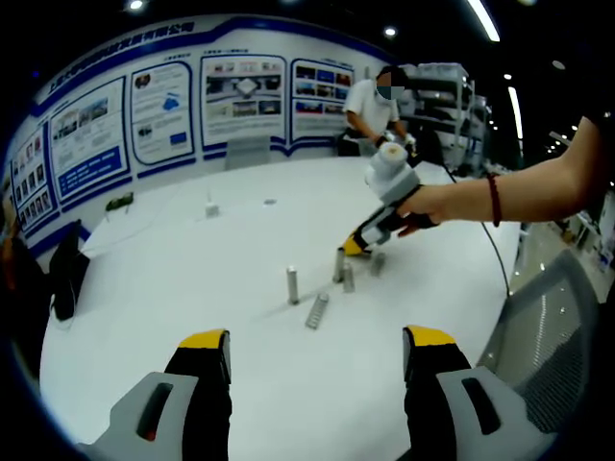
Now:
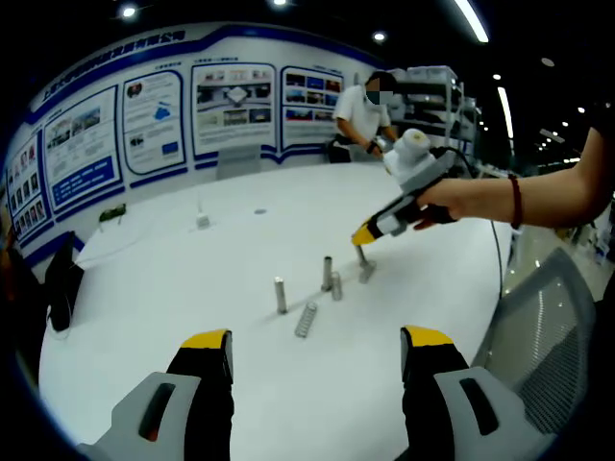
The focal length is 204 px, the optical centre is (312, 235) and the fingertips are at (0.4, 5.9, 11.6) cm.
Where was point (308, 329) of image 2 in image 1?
[319, 320]
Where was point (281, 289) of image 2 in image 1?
[293, 279]
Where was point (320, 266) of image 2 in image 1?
[333, 257]
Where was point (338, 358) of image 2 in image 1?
[349, 351]
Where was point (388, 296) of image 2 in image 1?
[399, 291]
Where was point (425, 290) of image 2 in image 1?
[434, 287]
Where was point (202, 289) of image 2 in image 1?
[209, 280]
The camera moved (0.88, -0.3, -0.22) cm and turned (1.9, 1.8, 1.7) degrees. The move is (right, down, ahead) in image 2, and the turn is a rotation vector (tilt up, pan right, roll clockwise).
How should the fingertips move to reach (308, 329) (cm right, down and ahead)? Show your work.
Same point in image 1: (319, 320)
Lens distortion: small
Without the rotation = (319, 320) rotated by (-1.9, -1.8, -1.7) degrees = (315, 328)
Shift in x = 315 − 308 = 7 px, too small to triangulate
Estimated depth ≈ 24.1 cm
Right of the camera ≈ -0.5 cm
Down from the camera ≈ 12.0 cm
Offset = (right, down, depth) − fingertips = (-0.5, 12.0, 24.1) − (0.4, 5.9, 11.6) = (-0.9, 6.1, 12.5) cm
Between the fingers? no
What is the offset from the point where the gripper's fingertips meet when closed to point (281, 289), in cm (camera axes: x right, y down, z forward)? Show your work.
Same point in image 1: (293, 279)
Lens distortion: small
Without the rotation = (293, 279) rotated by (-1.9, -1.8, -1.7) degrees = (288, 287)
Shift in x = 288 − 281 = 7 px, too small to triangulate
Estimated depth ≈ 24.2 cm
Right of the camera ≈ -3.8 cm
Down from the camera ≈ 6.6 cm
Offset = (right, down, depth) − fingertips = (-3.8, 6.6, 24.2) − (0.4, 5.9, 11.6) = (-4.2, 0.7, 12.6) cm
Between the fingers? no
